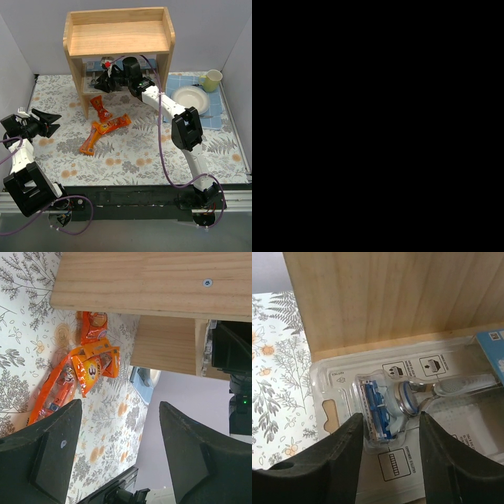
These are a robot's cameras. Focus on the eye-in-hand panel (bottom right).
Please give distance of point (444, 414) from the razor pack located at (446, 402).
Answer:
0.9 centimeters
Can you tell how far the razor pack located at (446, 402) is from the camera?
Answer:
16.7 centimeters
Is it more than 40 centimeters from the camera to point (405, 433)? Return a boolean.
Answer:
false
Please compare point (306, 308) and point (296, 347) and say which is nearer to the camera.
Answer:
point (306, 308)
Is point (444, 414) nearer to the point the photo was taken from than point (306, 446)? Return a boolean.
Answer:
true
